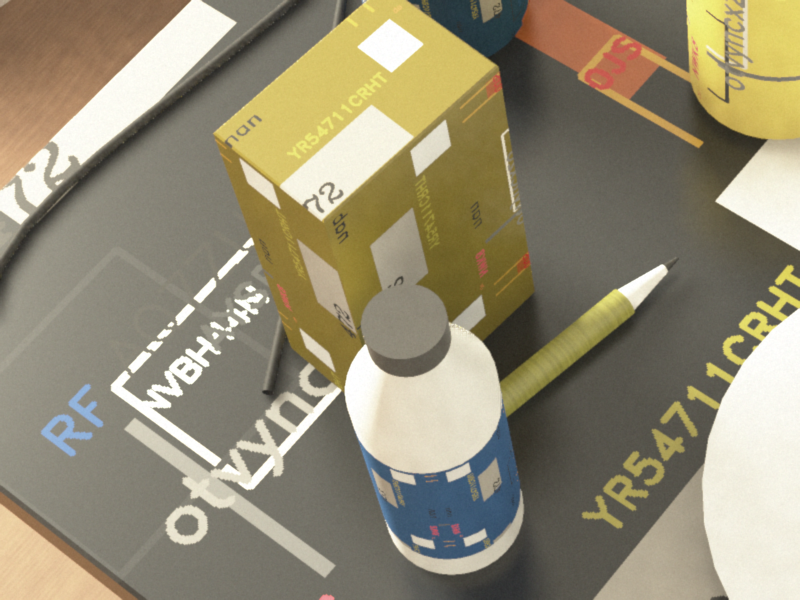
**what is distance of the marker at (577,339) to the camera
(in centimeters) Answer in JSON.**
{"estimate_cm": 89.4}

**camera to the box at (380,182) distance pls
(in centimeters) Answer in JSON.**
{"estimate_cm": 77.3}

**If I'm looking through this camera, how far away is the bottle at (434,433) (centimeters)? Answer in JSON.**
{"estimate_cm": 76.5}

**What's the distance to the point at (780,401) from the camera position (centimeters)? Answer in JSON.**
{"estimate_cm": 86.6}

